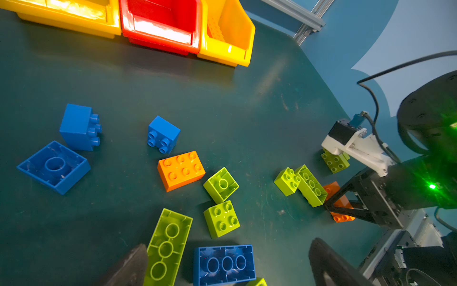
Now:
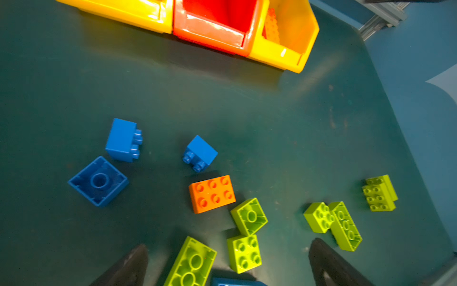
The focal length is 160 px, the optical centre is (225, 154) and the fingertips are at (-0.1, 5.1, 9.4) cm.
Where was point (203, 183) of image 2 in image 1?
[171, 159]
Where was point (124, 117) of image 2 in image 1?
[78, 104]
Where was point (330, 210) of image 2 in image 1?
[295, 172]
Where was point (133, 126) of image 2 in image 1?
[89, 110]
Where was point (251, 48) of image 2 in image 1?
[200, 46]
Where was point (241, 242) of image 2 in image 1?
[217, 207]
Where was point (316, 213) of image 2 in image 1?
[284, 176]
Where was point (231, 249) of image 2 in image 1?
[208, 218]
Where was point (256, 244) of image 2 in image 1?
[231, 207]
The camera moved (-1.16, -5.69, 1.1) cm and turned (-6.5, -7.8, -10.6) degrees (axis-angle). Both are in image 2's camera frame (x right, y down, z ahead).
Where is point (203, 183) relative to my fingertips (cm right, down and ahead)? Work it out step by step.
In image 1: (171, 159)
Lens distortion: small
With the camera's turn undone = (171, 159) rotated by (6.5, 7.8, 10.6) degrees = (196, 133)
Disparity in y = 133 - 183 = -50 px
Pixels from centre = 133 - 154 = -21 px
Depth = (focal length * move down - pixels from centre * move ahead) / disparity = (160 * (-5.69) - (-21) * 1.1) / (-50) = (-910.4 - (-23.1)) / (-50) = -887.3 / (-50) = 17.7 cm
Right of the camera: about -2.4 cm
Down from the camera: about 3.0 cm
From the fingertips = (right, down, depth) - fingertips = (-2.4, 3.0, 17.7) - (-0.1, 5.1, 9.4) = (-2.3, -2.1, 8.3) cm
Between the fingers? no
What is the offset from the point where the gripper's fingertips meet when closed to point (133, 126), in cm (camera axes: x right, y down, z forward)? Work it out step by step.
In image 1: (89, 110)
Lens distortion: small
With the camera's turn undone = (89, 110) rotated by (6.5, 7.8, 10.6) degrees = (129, 74)
Disparity in y = 74 - 126 = -52 px
Pixels from centre = 74 - 154 = -80 px
Depth = (focal length * move down - pixels from centre * move ahead) / disparity = (160 * (-5.69) - (-80) * 1.1) / (-52) = (-910.4 - (-88)) / (-52) = -822.4 / (-52) = 15.8 cm
Right of the camera: about -9.1 cm
Down from the camera: about -2.6 cm
From the fingertips = (right, down, depth) - fingertips = (-9.1, -2.6, 15.8) - (-0.1, 5.1, 9.4) = (-9.0, -7.7, 6.4) cm
Between the fingers? no
